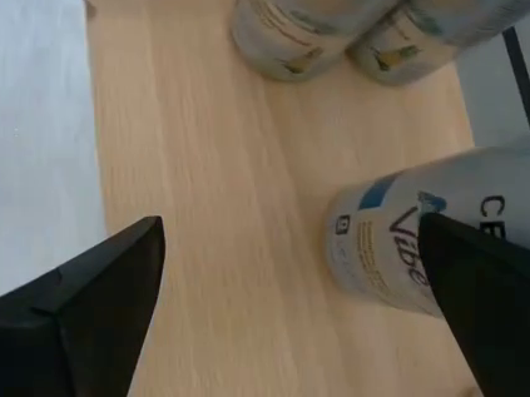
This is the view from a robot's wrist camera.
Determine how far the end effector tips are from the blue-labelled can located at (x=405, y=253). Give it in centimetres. 4.3 centimetres
